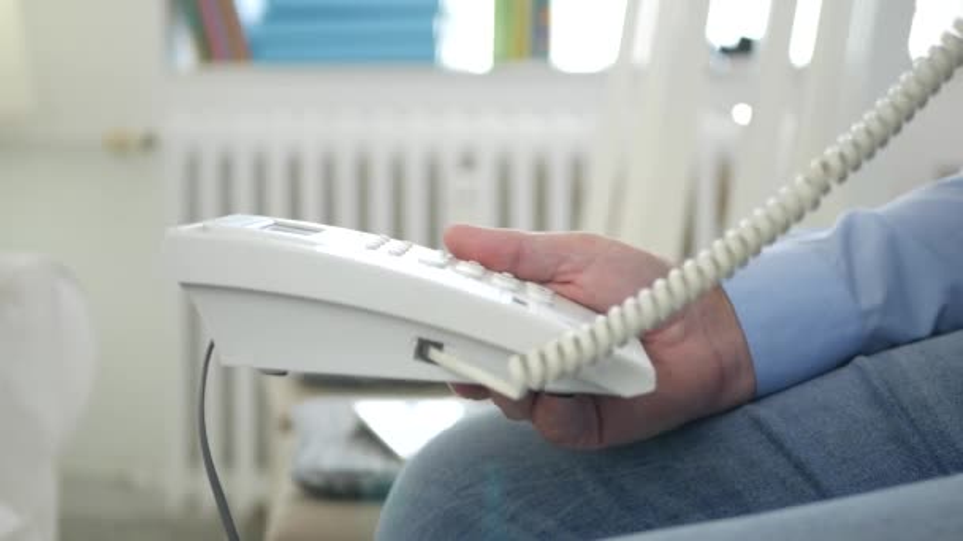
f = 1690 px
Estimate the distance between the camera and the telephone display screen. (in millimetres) I'd say 847 millimeters.
